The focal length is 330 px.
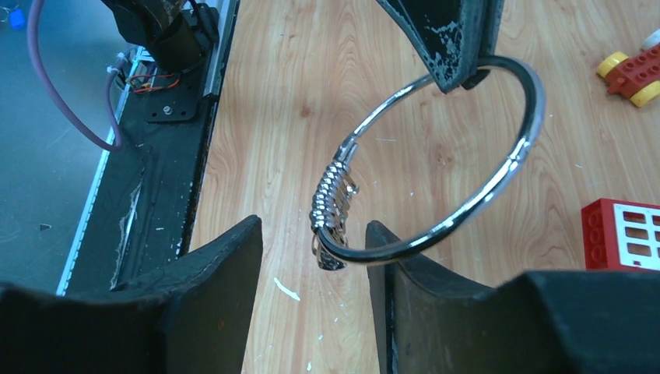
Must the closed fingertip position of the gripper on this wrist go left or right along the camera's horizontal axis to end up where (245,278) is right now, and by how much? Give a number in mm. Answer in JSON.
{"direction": "left", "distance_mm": 25}

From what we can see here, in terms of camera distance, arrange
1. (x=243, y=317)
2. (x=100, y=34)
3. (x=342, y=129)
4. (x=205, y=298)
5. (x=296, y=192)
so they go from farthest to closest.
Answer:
1. (x=100, y=34)
2. (x=342, y=129)
3. (x=296, y=192)
4. (x=243, y=317)
5. (x=205, y=298)

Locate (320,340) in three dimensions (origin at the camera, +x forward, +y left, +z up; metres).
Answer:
(0.307, 0.006, -0.143)

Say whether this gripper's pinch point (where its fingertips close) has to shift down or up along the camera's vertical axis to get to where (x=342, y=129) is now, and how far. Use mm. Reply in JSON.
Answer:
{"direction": "up", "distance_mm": 83}

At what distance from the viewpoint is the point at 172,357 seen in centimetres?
6.8

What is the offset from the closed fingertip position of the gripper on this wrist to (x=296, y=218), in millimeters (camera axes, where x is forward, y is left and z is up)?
(207, 26, -18)

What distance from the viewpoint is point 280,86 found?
0.431 m

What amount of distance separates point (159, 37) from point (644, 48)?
1.842ft

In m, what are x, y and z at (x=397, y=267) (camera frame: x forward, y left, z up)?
(0.093, -0.020, -0.023)

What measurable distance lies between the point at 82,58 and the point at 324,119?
0.387 meters

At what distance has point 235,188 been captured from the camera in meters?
0.380

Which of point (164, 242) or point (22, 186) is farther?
point (22, 186)

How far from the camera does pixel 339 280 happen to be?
326 millimetres

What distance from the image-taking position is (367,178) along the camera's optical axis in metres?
0.366

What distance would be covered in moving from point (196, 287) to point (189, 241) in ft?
1.021

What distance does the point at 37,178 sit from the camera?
414 millimetres

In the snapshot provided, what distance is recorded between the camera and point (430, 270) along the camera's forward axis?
0.285 ft

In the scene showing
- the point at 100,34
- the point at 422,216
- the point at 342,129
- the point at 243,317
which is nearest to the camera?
the point at 243,317

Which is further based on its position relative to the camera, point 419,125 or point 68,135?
point 68,135

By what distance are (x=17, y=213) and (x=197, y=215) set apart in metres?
0.228

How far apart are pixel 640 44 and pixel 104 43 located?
0.718 m

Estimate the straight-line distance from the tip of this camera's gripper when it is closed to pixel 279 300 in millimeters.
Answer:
203

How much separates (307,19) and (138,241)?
0.366m

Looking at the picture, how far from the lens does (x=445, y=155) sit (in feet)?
1.200

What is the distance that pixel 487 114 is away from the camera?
380 millimetres

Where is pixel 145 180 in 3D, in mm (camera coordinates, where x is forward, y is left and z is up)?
(394, 215, 6)
